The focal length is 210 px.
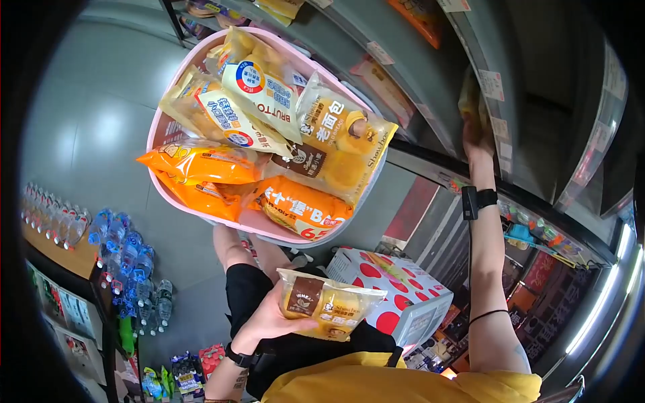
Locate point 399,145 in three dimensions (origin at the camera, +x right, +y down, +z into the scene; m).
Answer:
(0.259, -0.210, 0.780)

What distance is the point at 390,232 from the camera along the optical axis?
104.21 inches

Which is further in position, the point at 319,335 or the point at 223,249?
the point at 223,249

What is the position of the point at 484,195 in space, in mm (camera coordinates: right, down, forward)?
(320, -4, 359)

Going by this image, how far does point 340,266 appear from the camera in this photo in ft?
4.497

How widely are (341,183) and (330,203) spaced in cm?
3.7

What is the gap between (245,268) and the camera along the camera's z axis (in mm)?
532

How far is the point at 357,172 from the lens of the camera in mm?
340

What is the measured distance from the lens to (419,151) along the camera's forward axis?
744 mm

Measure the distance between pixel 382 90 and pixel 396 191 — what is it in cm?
149.7

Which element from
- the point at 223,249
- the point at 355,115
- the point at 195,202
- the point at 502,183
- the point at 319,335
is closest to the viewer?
the point at 195,202

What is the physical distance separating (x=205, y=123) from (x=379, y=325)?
1.221 metres

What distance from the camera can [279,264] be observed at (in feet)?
2.472

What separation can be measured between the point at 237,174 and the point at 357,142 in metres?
0.191

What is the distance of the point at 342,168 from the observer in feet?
1.089

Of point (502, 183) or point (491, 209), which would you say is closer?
point (491, 209)

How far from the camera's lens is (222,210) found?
0.646 feet

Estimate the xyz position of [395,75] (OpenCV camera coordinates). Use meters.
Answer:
(0.111, -0.222, 0.317)

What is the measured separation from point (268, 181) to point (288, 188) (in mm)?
35

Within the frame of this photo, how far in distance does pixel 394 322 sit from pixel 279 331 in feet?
3.007

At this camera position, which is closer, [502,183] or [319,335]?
[319,335]

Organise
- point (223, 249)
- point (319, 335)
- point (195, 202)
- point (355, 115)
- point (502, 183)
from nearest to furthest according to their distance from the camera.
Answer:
1. point (195, 202)
2. point (355, 115)
3. point (319, 335)
4. point (502, 183)
5. point (223, 249)

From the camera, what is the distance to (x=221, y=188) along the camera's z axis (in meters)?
0.231
